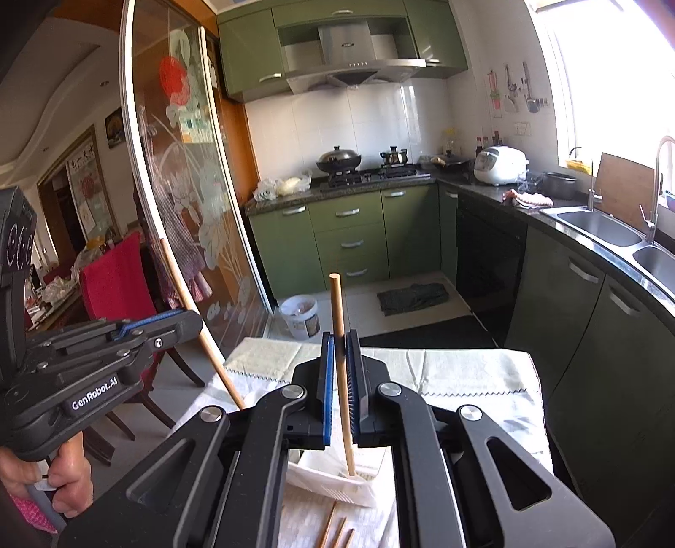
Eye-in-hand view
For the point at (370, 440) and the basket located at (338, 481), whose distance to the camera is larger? the basket located at (338, 481)
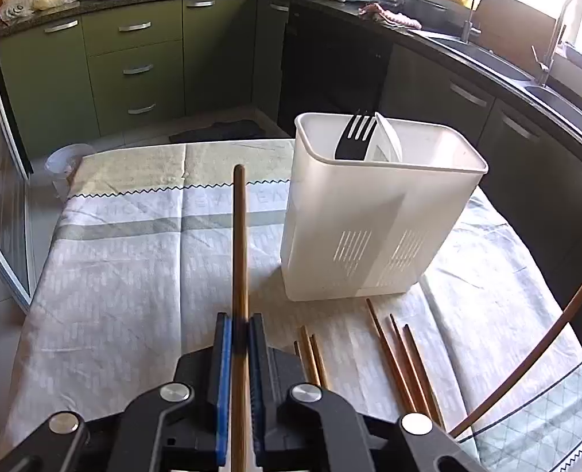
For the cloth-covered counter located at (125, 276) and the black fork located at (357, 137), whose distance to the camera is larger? the cloth-covered counter
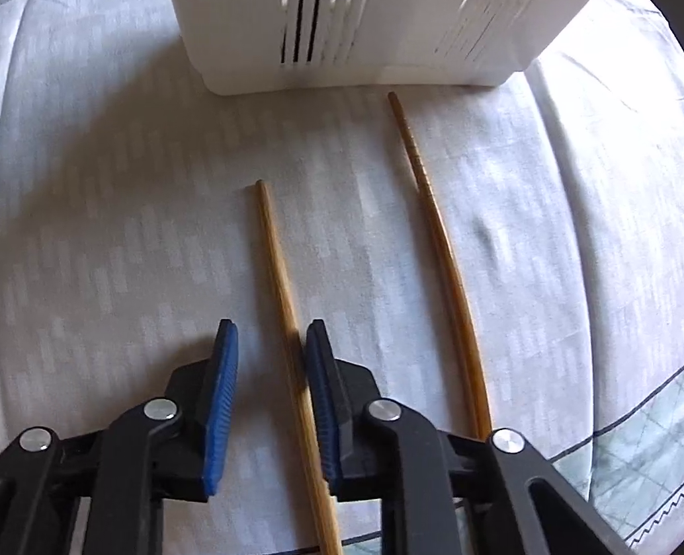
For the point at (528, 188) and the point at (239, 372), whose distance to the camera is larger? the point at (528, 188)
